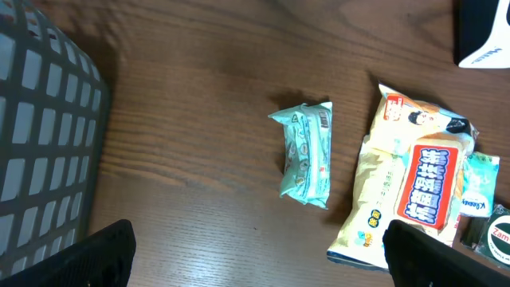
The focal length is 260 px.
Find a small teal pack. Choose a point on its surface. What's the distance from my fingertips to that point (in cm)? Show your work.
Where the fingertips would meet: pixel (254, 235), depth ≈ 9.5 cm
Small teal pack: pixel (305, 119), depth ≈ 28.1 cm
Ahead = object depth - fingertip depth = 28.1 - 9.5 = 18.6 cm
Right of the fingertips ≈ 5.3 cm
Down from the fingertips ≈ -6.0 cm
Distance = √(ahead² + right² + down²) = √(18.6² + 5.3² + (-6.0)²) = 20.2 cm
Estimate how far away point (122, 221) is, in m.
0.093
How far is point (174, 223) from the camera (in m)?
0.308
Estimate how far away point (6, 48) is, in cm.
14.6
